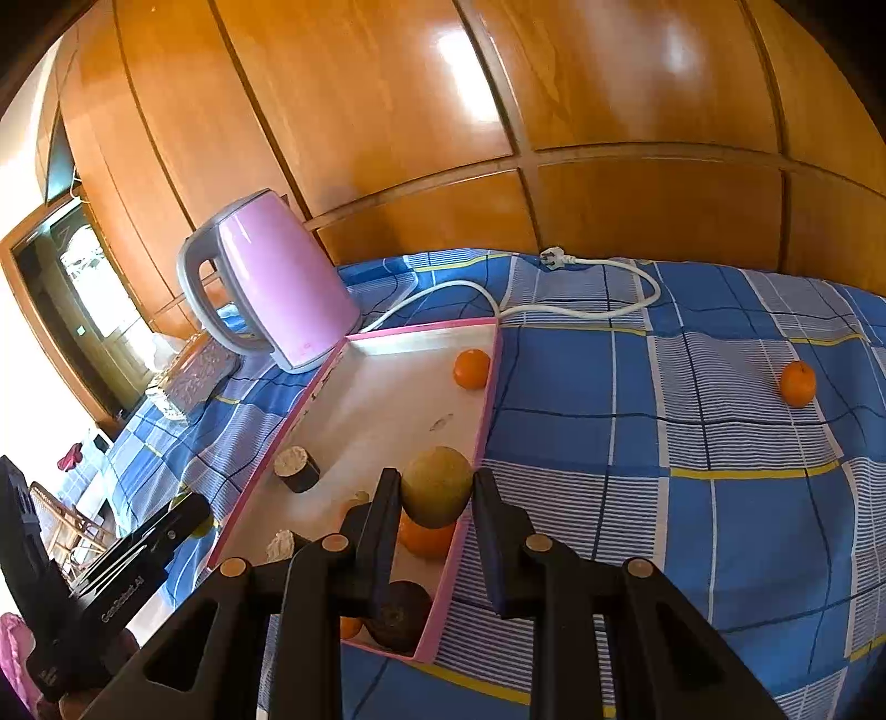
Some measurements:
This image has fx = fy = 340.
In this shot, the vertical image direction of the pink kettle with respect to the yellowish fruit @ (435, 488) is up.
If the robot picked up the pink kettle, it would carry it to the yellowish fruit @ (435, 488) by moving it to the right in the frame.
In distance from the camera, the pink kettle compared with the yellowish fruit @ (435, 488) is farther.
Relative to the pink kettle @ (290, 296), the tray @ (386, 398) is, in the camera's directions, 129 millimeters to the right, 123 millimeters down and 48 millimeters back.
